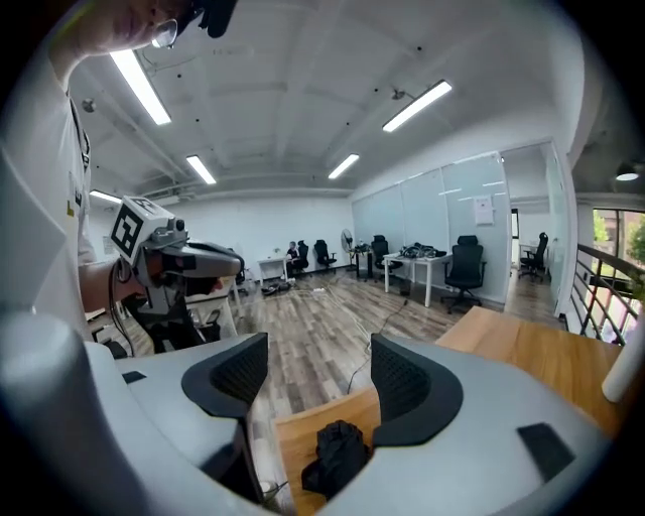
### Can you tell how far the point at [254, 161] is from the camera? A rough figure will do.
about 12 feet

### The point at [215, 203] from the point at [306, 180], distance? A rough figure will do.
about 10 feet

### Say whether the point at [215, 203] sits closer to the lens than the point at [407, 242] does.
no

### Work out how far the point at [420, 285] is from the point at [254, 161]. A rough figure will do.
about 18 feet

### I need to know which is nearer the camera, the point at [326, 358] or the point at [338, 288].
the point at [326, 358]

